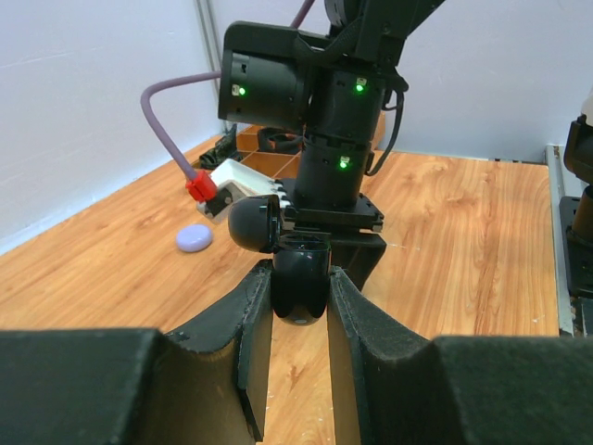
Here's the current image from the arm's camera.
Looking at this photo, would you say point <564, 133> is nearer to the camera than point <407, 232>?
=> no
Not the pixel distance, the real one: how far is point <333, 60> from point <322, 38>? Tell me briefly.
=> It comes to 1.8 cm.
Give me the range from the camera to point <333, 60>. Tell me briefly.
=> Somewhere near 24.2 cm.
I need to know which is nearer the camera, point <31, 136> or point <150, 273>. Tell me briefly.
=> Point <150, 273>, I think.
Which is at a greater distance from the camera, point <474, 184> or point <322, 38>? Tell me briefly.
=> That's point <474, 184>.
